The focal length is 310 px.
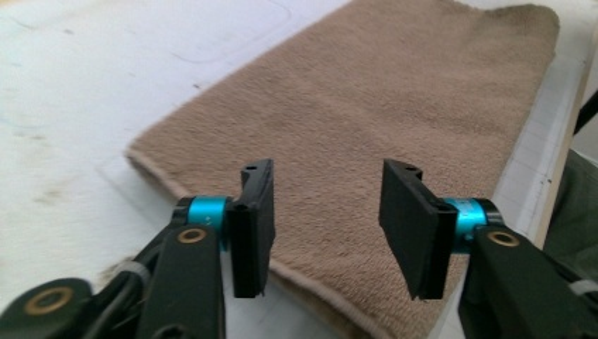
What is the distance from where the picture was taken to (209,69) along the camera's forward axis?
26.7 centimetres

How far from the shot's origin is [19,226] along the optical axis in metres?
0.167

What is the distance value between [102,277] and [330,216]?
0.408 feet

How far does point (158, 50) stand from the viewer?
0.279 meters

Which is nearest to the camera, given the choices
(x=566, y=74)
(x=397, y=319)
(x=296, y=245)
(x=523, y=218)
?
(x=397, y=319)

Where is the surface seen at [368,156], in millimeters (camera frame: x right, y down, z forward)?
(49, -10, 215)

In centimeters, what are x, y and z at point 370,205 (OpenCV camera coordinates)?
(4.4, 2.2, 18.9)

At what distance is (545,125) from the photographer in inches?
10.03

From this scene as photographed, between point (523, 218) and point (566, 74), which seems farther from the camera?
point (566, 74)

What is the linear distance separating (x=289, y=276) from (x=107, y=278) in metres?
0.092

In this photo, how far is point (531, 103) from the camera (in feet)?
0.826

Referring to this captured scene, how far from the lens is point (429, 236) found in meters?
0.073

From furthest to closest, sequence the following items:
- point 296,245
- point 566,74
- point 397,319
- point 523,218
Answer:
point 566,74
point 523,218
point 296,245
point 397,319

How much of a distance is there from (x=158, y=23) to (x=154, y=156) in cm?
19.4

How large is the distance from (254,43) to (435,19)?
0.675 feet

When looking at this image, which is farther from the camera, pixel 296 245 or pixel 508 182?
pixel 508 182

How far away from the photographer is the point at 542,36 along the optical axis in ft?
1.002

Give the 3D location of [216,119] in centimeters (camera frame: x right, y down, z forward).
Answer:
(-5.7, -3.5, 21.1)

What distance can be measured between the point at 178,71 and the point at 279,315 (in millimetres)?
214

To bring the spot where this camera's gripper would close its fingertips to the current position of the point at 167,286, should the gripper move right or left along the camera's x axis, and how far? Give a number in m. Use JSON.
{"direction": "left", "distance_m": 0.033}

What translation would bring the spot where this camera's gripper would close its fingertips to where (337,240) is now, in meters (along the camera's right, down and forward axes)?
(0.012, 0.033, 0.060)

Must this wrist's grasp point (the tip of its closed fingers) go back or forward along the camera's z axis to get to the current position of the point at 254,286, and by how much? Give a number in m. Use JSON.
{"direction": "back", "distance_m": 0.037}

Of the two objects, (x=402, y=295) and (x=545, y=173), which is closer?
(x=402, y=295)

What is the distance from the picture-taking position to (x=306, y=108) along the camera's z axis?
237 millimetres

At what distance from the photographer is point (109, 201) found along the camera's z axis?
0.180 m

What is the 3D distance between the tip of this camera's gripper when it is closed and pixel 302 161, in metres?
0.094

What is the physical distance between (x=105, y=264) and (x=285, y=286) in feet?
0.308
